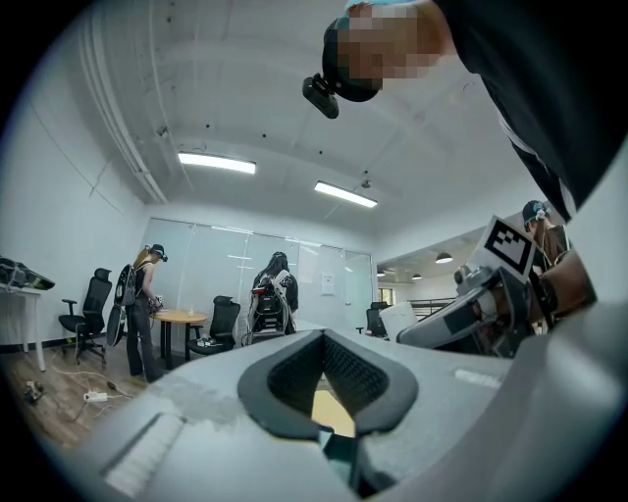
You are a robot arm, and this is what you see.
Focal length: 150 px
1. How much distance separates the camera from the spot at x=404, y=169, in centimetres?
about 248.5 cm
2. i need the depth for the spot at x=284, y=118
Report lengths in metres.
about 1.691 m
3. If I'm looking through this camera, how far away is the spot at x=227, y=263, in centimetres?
about 225.0 cm
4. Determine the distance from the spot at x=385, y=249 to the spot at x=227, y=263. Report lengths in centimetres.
about 335.0 cm
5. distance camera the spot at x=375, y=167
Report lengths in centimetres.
about 254.2 cm
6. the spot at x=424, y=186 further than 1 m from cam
yes
